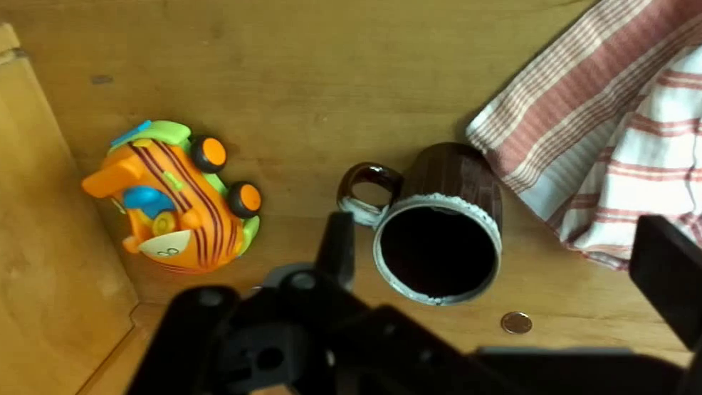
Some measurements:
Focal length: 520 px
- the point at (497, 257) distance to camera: 11.1 in
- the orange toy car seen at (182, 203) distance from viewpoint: 14.8 in
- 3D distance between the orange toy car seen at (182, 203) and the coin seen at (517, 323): 10.9 in
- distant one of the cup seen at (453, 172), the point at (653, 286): The cup seen at (453, 172)
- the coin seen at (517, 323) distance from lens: 16.6 in
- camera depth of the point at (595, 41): 11.3 in
